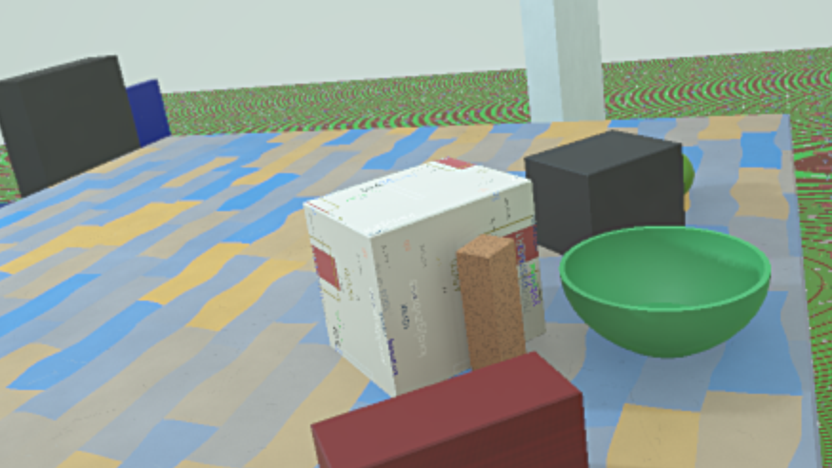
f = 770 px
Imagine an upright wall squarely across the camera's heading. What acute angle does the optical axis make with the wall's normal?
21 deg.

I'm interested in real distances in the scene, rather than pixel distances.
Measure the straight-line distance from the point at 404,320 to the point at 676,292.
161 millimetres.

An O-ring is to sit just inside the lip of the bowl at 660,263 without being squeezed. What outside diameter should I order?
95 millimetres.

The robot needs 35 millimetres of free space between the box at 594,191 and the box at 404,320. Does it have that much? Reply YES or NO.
YES.

